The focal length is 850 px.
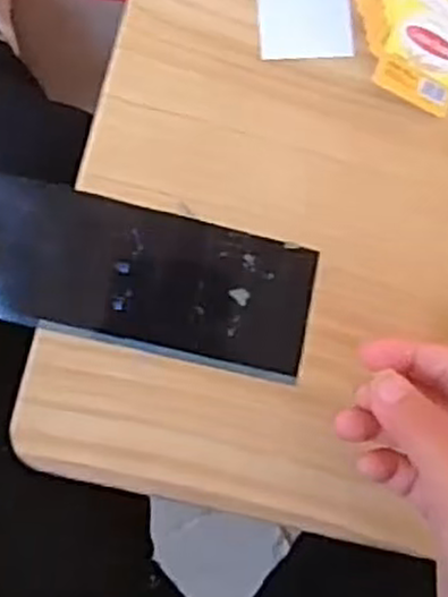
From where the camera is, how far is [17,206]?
0.372 metres

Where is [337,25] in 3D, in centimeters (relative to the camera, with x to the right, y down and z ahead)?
(5.3, -12.7, 38.2)

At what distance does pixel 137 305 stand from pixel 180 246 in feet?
0.104

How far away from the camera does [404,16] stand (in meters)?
0.374

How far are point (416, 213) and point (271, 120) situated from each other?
3.15 inches

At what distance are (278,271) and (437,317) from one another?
0.248ft

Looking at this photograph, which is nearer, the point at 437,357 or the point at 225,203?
the point at 437,357

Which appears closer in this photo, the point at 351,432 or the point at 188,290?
the point at 351,432

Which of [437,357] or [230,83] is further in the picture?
[230,83]

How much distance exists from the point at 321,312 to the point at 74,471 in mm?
126

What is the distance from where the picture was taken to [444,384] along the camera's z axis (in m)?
0.334

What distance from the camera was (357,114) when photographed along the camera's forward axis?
0.387m

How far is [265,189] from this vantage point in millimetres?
378

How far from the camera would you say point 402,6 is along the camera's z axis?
1.224 feet

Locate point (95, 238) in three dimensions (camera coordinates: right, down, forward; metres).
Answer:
(-0.056, -0.027, 0.370)

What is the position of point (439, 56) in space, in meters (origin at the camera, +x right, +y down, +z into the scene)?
(0.100, -0.112, 0.381)

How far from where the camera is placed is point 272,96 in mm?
378

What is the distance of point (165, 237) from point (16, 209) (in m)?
0.066

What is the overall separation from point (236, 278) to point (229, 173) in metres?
0.047

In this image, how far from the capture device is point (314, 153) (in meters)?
0.383

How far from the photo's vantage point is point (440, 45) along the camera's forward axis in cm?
38.1
